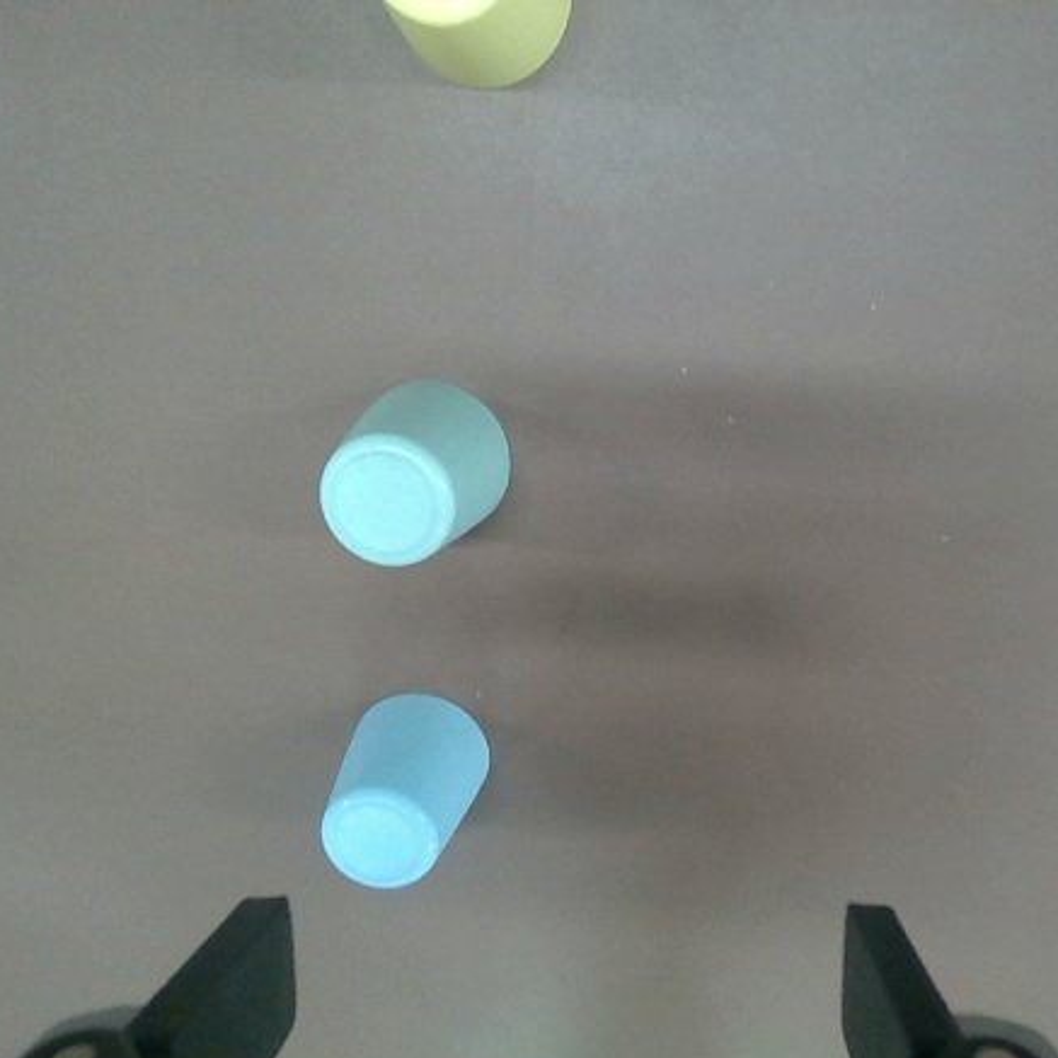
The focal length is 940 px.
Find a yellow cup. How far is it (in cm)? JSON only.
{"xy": [475, 42], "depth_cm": 34.6}
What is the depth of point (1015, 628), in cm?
48.3
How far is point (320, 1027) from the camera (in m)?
0.59
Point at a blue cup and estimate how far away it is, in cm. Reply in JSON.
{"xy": [417, 761], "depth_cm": 46.2}
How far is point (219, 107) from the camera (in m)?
0.41
